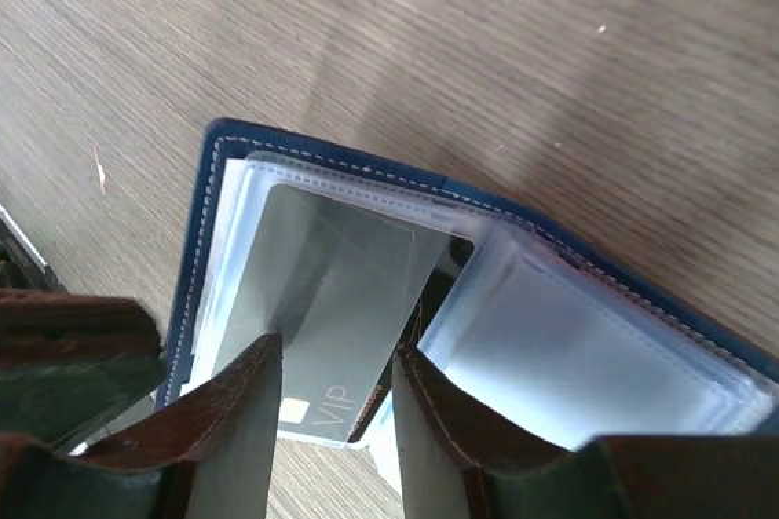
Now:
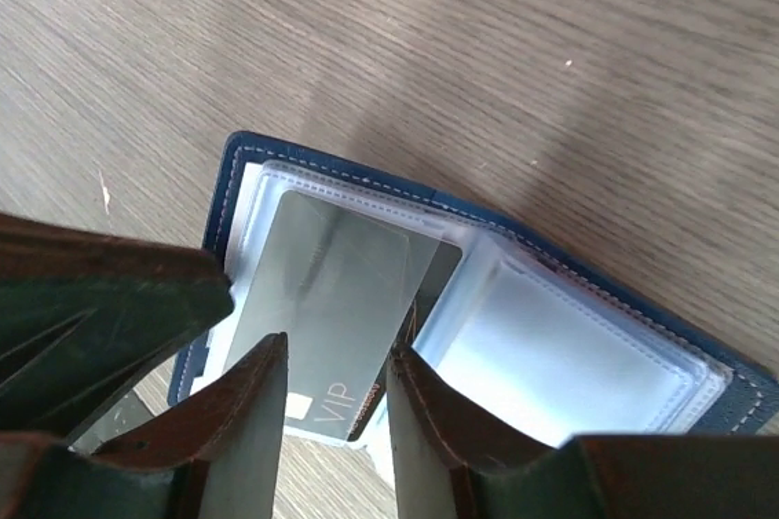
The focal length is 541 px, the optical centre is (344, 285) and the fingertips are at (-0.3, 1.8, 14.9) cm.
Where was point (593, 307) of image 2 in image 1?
[621, 312]
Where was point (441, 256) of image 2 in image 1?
[450, 252]
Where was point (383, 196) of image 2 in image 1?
[386, 186]
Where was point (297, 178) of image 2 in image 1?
[287, 170]
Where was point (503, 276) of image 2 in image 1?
[519, 274]
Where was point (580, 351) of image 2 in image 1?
[604, 361]
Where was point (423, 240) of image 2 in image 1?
[430, 234]
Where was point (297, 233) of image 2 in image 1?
[289, 231]
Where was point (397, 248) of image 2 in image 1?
[401, 244]
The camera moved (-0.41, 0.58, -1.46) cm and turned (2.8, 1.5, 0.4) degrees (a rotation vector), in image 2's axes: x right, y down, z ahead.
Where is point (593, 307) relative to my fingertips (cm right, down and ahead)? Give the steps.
Same point in image 1: (621, 312)
Lens distortion: small
With the camera's turn undone = (621, 312) rotated by (-2.8, -1.5, -0.4) degrees = (605, 336)
Parallax in y = 336 − 307 = 29 px
Pixels from centre = 336 − 285 = 51 px
Depth = (focal length × move down − pixels from centre × move ahead) / parallax = (541 × 0.58 − 51 × (-1.46)) / 29 = (313.78 − (-74.46)) / 29 = 388.24 / 29 = 13.4 cm
Right of the camera = (x − centre x) × depth / focal length = (593 − 344) × 13.4 / 541 = 6.2 cm
Down from the camera = (y − centre y) × depth / focal length = (307 − 285) × 13.4 / 541 = 0.5 cm
From the fingertips = (right, down, depth) − fingertips = (6.2, 0.5, 13.4) − (-0.3, 1.8, 14.9) = (6.5, -1.3, -1.5) cm
Is that point where the fingertips would close? no
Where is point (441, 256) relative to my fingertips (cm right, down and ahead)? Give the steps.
Same point in image 1: (450, 252)
Lens distortion: small
With the camera's turn undone = (450, 252) rotated by (-2.8, -1.5, -0.4) degrees = (435, 278)
Parallax in y = 278 − 256 = 22 px
Pixels from centre = 278 − 285 = -7 px
Depth = (focal length × move down − pixels from centre × move ahead) / parallax = (541 × 0.58 − (-7) × (-1.46)) / 22 = (313.78 − 10.22) / 22 = 303.56 / 22 = 13.8 cm
Right of the camera = (x − centre x) × depth / focal length = (441 − 344) × 13.8 / 541 = 2.5 cm
Down from the camera = (y − centre y) × depth / focal length = (256 − 285) × 13.8 / 541 = -0.7 cm
From the fingertips = (right, down, depth) − fingertips = (2.5, -0.7, 13.8) − (-0.3, 1.8, 14.9) = (2.8, -2.5, -1.1) cm
Is that point where the fingertips would close? no
